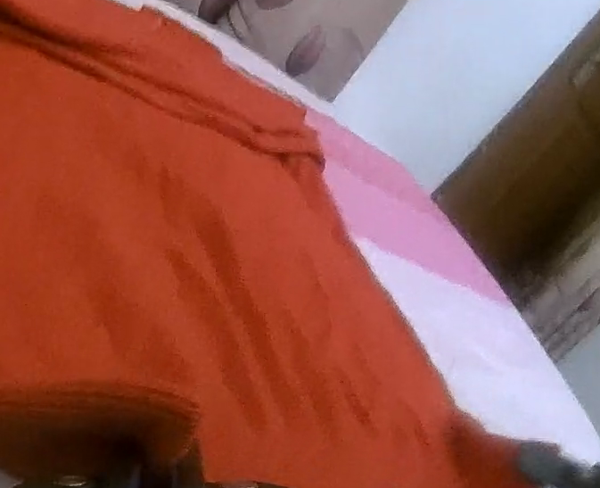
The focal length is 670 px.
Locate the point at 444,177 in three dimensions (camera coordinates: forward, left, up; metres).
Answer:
(1.245, -0.278, 0.128)

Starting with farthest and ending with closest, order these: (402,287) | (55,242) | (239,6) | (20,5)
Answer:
(239,6) → (402,287) → (20,5) → (55,242)

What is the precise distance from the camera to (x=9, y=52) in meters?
0.344

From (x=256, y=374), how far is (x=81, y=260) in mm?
87

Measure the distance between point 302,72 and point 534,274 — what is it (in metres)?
0.932

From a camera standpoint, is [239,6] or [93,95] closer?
[93,95]

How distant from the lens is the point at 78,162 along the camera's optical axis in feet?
1.022

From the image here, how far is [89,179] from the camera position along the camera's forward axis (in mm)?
308

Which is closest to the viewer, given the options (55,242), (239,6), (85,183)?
(55,242)

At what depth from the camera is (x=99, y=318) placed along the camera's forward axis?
0.774 ft

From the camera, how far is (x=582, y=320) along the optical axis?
1620mm

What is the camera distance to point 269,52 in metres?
0.824

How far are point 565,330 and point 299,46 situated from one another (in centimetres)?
112.6

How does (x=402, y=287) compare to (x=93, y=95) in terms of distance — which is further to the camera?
(x=402, y=287)

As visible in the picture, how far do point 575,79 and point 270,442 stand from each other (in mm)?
1183

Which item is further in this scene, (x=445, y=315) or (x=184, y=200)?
(x=445, y=315)

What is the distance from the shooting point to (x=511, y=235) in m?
1.520

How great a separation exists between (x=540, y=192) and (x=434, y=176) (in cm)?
36.8

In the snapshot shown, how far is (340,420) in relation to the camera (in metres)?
0.306

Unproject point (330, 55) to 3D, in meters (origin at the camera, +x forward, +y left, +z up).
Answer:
(0.896, -0.048, 0.259)

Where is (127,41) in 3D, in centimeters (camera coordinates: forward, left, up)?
(43.5, 11.5, 14.2)

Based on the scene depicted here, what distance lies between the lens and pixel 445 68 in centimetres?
103.8

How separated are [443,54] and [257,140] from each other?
604 millimetres
